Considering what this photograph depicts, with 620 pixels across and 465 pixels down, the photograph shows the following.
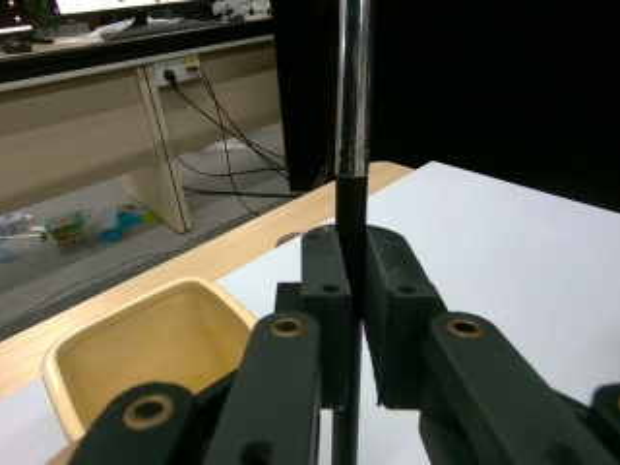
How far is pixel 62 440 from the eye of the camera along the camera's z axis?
0.887 ft

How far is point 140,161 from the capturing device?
5.017ft

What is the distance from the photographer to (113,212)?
1.905 m

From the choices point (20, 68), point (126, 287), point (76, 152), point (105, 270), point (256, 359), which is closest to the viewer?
point (256, 359)

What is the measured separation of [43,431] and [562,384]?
347 mm

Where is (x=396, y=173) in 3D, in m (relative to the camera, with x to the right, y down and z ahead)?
(0.125, -0.085, 0.609)

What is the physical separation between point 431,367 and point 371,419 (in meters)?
0.220

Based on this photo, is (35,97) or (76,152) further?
(76,152)

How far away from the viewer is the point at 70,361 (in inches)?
7.52

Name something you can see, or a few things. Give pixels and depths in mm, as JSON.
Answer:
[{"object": "black-and-silver pen", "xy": [351, 124], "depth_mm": 94}]

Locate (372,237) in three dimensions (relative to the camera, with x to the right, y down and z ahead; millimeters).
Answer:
(15, 1, 101)

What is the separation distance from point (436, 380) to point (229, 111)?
5.578 feet

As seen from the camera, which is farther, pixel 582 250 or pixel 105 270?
pixel 105 270

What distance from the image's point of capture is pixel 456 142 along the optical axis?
1127mm

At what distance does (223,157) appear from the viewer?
2.240 m

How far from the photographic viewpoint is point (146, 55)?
3.153 ft

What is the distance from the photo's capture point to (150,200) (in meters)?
1.845

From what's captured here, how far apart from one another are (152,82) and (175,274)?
117.3cm
